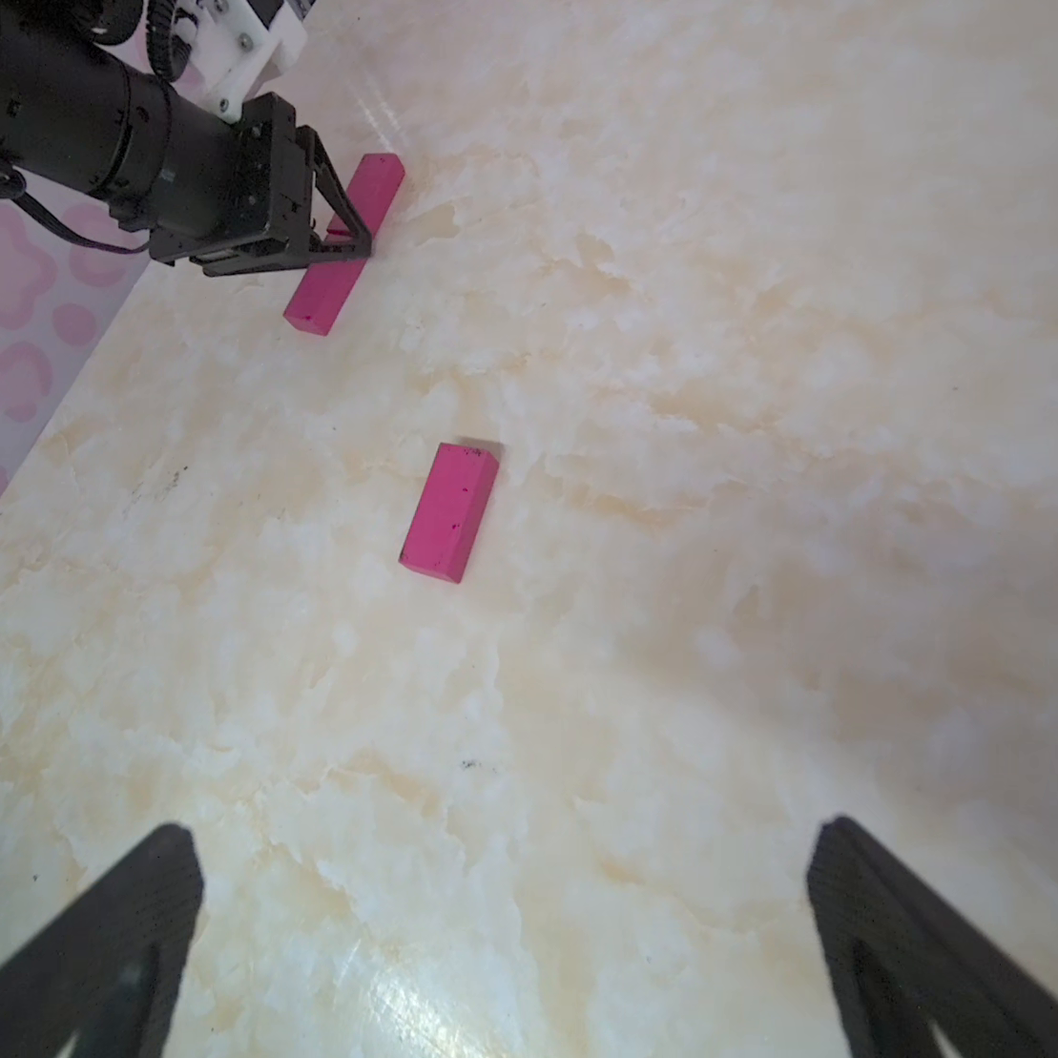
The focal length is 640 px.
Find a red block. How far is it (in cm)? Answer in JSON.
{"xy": [439, 542], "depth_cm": 30.2}
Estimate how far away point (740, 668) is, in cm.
24.4
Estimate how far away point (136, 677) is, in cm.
36.3
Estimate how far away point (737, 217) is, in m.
0.32
